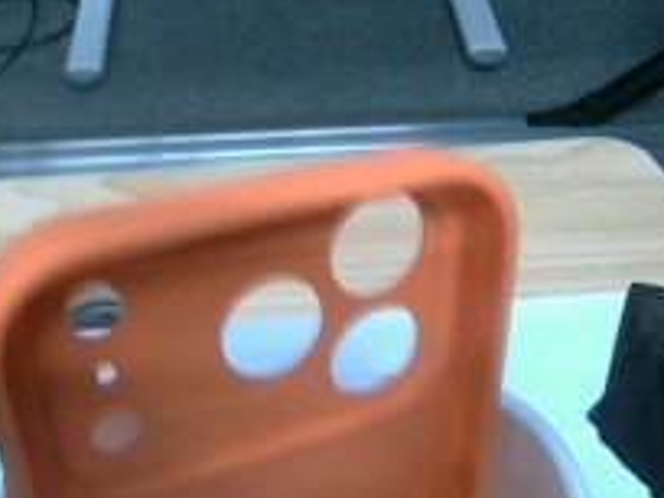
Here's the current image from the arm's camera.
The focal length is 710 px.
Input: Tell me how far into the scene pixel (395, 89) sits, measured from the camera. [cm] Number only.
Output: 132.1
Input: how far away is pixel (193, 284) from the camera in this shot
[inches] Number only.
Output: 3.2
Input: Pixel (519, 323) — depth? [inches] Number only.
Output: 10.2
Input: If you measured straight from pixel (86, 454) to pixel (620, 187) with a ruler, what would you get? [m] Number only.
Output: 0.297
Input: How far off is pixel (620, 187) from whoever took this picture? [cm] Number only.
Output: 33.2
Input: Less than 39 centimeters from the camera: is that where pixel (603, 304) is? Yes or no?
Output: yes
